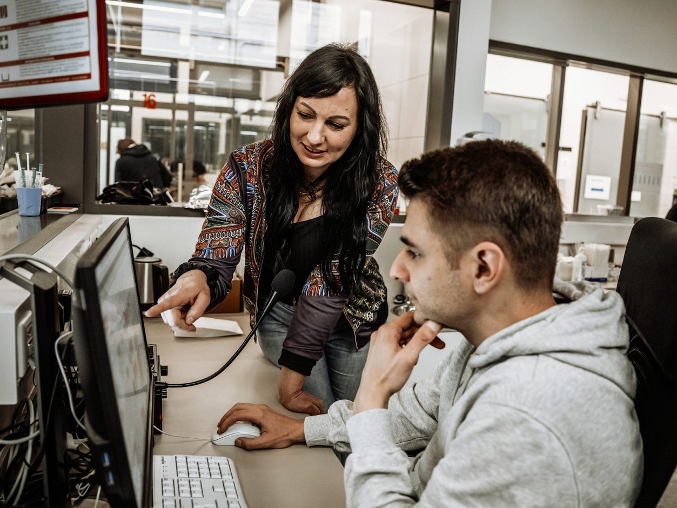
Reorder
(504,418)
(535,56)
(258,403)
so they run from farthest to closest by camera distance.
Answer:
(535,56)
(258,403)
(504,418)

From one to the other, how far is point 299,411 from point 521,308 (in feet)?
2.06

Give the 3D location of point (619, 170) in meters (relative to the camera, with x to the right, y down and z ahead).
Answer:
(2.23, -0.66, 4.74)

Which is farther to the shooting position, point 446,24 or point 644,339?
point 446,24

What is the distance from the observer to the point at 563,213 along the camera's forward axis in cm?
86

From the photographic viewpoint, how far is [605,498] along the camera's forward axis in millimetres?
727

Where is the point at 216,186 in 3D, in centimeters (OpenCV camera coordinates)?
(-30, -16, 150)

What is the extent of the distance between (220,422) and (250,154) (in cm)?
67

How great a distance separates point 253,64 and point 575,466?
18.6ft

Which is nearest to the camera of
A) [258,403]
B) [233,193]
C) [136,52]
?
[258,403]

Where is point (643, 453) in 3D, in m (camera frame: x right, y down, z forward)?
(0.40, 0.26, 0.79)

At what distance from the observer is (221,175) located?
1511 mm

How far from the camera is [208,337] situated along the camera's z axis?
181cm

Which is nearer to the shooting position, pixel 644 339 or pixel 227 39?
pixel 644 339

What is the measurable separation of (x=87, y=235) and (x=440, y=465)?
157 cm

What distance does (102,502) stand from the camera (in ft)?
3.10

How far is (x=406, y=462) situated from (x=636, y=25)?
170 inches

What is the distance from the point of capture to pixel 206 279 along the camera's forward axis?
1355 millimetres

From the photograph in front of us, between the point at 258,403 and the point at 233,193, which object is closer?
the point at 258,403

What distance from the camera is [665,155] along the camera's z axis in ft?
19.0

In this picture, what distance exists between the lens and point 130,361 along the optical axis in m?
0.80

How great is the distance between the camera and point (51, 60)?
33.7 inches

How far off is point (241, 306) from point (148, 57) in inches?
165
